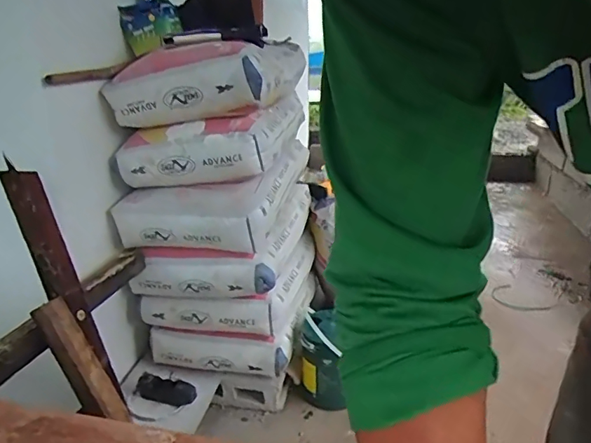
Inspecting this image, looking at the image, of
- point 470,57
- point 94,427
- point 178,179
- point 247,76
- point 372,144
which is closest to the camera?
point 470,57

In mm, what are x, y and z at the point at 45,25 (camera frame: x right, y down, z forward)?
(-398, -313, 779)

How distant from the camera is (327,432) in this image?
127.7 cm

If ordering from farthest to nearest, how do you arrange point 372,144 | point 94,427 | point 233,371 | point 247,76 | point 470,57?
1. point 233,371
2. point 247,76
3. point 94,427
4. point 372,144
5. point 470,57

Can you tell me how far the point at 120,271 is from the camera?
109.8 cm

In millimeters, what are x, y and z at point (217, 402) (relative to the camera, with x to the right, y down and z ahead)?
(-210, 490, 1320)

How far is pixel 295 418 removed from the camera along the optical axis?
132.8cm

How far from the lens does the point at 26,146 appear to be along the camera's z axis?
2.599ft

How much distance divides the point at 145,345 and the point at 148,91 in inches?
29.60

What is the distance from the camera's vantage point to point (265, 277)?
3.706 ft

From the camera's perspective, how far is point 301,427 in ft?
4.268

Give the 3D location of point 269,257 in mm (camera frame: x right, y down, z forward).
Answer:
(-63, 87, 1178)

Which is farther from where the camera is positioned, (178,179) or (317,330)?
(317,330)

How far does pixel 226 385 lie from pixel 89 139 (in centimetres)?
71.0

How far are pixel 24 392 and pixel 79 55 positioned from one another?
2.039 feet

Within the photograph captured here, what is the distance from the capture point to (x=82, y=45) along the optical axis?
3.045ft

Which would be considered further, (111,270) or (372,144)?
(111,270)

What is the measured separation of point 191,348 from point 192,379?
3.10 inches

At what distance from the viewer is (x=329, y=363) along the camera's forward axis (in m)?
1.275

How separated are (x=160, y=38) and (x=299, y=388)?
3.206 ft

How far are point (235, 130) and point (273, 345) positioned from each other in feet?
1.842

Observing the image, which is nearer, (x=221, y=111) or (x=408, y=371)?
(x=408, y=371)

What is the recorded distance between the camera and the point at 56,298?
2.793 ft
